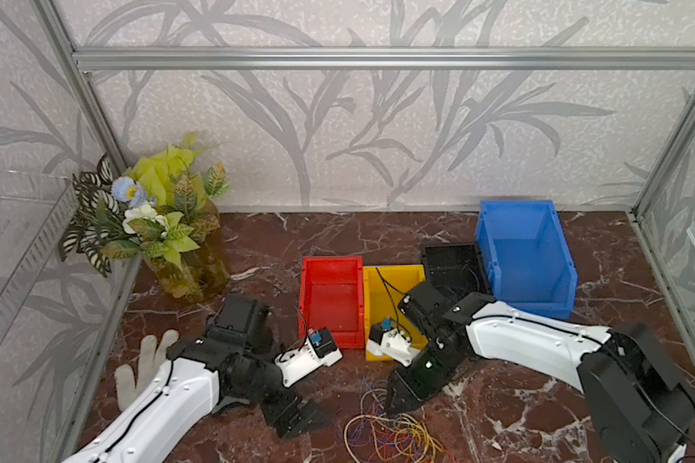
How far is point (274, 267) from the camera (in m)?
1.13
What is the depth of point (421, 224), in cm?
120.8
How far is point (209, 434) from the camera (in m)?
0.90
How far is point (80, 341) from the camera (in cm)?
102.7
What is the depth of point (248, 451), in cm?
87.8
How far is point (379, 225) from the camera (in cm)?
120.8
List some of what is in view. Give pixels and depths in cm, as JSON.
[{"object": "artificial plant in vase", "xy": [158, 210], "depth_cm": 91.5}]
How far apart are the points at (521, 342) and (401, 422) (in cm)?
32.8
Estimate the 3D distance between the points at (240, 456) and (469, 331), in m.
0.47
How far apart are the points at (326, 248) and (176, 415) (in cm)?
66.7
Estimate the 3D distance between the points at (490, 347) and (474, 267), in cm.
40.4
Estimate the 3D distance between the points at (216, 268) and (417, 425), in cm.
52.2
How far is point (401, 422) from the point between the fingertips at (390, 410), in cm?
3.0
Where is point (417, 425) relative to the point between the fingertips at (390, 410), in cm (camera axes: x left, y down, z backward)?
-4.6, 2.2, 1.2
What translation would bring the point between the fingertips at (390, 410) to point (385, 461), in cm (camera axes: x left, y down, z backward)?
0.8, 7.9, 1.8
